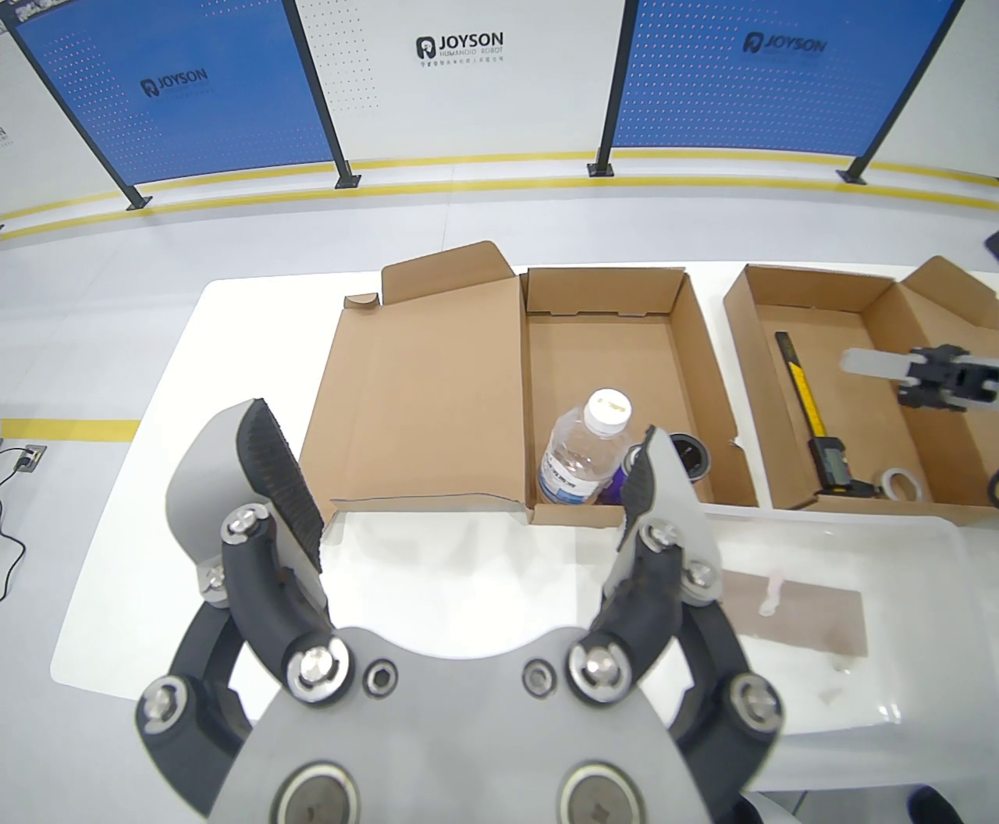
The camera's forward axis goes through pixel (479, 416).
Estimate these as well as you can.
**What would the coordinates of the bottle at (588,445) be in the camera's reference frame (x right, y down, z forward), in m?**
[0.089, 0.022, 0.288]

